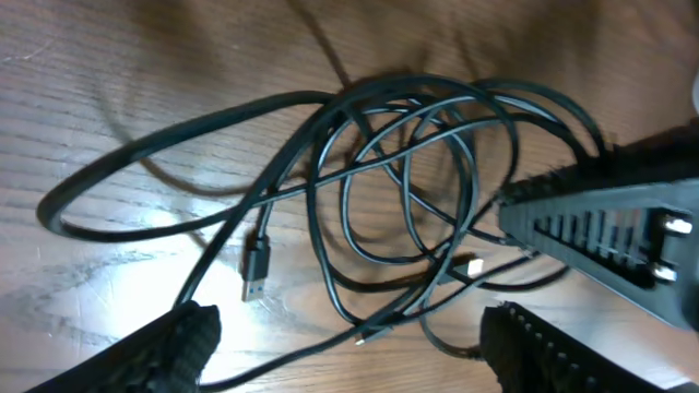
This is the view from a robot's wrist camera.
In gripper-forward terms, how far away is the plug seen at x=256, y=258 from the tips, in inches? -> 3.5 in
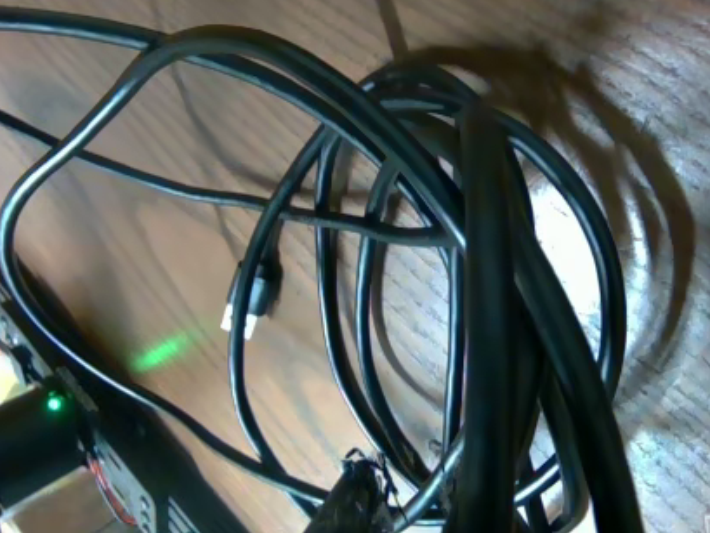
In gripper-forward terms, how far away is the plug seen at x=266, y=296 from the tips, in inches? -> 4.7 in
